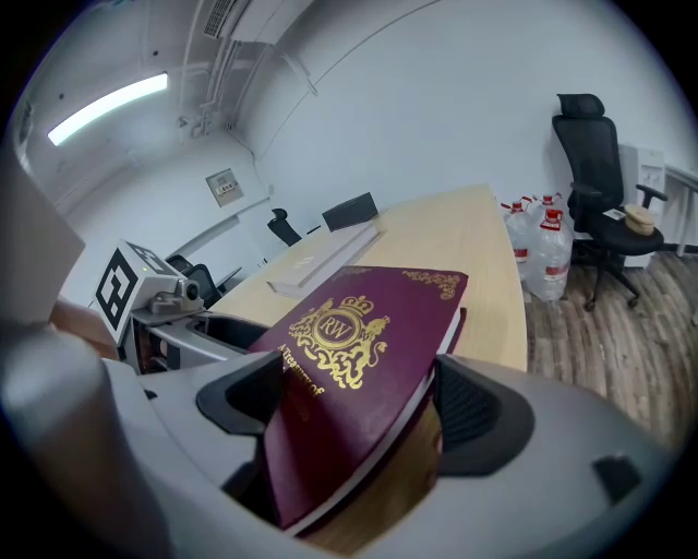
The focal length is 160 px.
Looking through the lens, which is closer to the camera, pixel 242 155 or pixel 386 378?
pixel 386 378

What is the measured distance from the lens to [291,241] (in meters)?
2.087

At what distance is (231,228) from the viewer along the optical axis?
224.4cm

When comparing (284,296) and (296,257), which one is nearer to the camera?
(284,296)

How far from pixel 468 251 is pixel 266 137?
2.956 metres

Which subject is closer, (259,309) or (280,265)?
(259,309)

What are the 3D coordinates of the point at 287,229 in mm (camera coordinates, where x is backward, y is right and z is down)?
(-2094, -928, -629)

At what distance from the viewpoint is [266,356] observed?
0.229 ft

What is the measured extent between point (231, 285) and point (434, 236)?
2948 millimetres

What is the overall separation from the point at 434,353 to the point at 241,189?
10.705 ft

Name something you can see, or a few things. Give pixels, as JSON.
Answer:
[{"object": "black office chair", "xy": [596, 187]}]

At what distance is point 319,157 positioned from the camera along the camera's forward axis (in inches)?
64.98

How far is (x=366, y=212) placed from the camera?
62.2cm

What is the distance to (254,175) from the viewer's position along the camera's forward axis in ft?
7.693

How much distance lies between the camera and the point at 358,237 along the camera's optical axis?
0.370 metres

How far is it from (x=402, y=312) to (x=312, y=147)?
2.212 meters

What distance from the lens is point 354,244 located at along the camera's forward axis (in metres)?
0.363

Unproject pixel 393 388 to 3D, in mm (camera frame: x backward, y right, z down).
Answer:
(-63, 16, 49)
